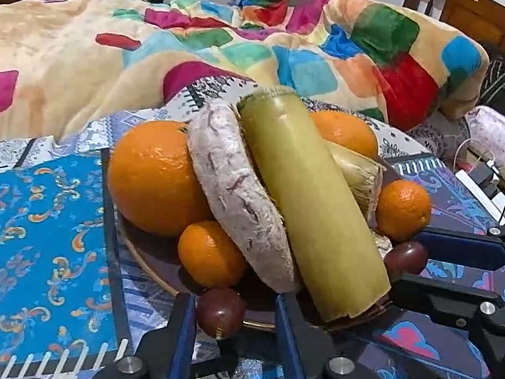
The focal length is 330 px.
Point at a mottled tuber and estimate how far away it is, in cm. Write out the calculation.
Position in the image: (244, 195)
Endpoints: (212, 212), (265, 190)
Size in pixels = √((265 − 212)² + (212 − 190)²) = 57 px
Physical size ≈ 2.3 cm
Distance = focal length × physical size ÷ size in pixels = 330 × 2.3 ÷ 57 = 13.3 cm
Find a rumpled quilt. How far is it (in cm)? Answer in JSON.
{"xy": [74, 55], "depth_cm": 40.3}
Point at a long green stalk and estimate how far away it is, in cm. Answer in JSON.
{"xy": [314, 206], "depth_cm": 13.1}
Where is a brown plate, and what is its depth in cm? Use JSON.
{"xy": [150, 257], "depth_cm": 15.6}
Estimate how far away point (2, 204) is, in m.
0.189
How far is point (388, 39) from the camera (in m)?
0.573
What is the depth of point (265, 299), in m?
0.149
